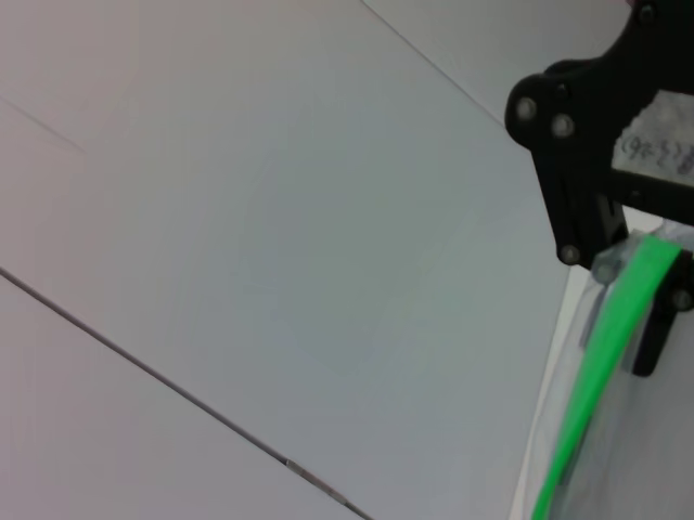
Weighing point 116,319 against point 483,454 for camera distance, the nearer is point 116,319.
Weighing point 41,245 against point 256,254 for camera distance, the nearer is point 41,245.
In this image, the depth of point 461,381 is roughly 42.2cm.
Looking through the camera, point 370,186 is about 41.7cm away.
Point 319,224 sits 39.1cm from the camera.
The distance from point 256,254 to point 461,381 is 15.8cm.
